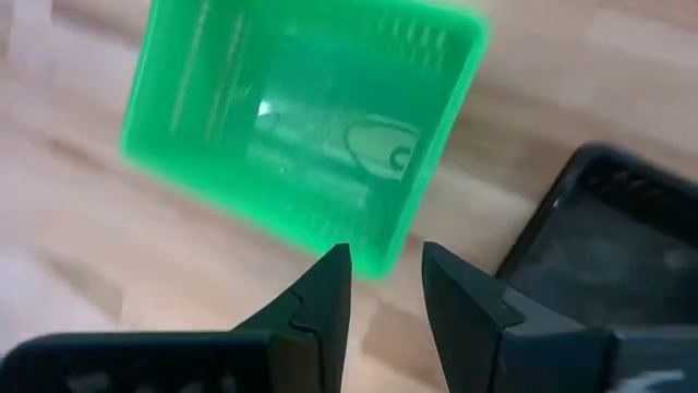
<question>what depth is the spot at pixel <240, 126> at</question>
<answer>About 239 mm.</answer>
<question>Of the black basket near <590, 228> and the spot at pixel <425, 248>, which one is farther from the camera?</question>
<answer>The black basket near <590, 228>.</answer>
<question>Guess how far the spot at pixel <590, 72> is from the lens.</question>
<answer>About 185 mm.</answer>
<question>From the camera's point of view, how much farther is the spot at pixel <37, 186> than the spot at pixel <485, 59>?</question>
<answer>About 102 mm.</answer>
